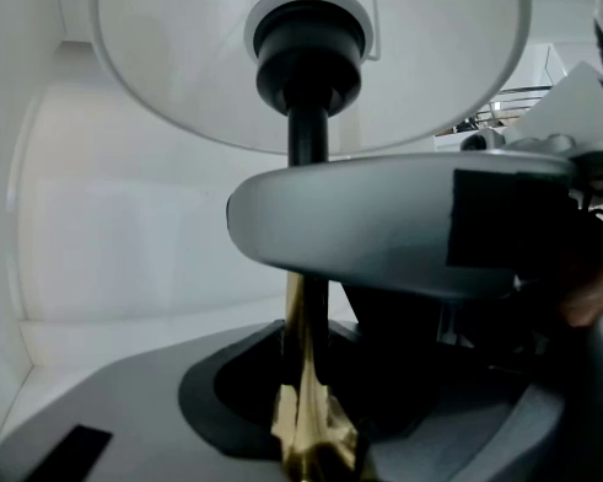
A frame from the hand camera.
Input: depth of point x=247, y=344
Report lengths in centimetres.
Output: 7.6 centimetres
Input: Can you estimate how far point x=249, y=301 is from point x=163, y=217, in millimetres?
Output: 214 millimetres
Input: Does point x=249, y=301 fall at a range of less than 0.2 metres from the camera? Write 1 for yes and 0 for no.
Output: 0
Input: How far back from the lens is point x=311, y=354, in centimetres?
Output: 9.0 centimetres
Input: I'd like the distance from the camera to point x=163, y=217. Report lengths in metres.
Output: 0.240 metres
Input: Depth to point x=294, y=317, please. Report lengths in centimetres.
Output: 9.2 centimetres
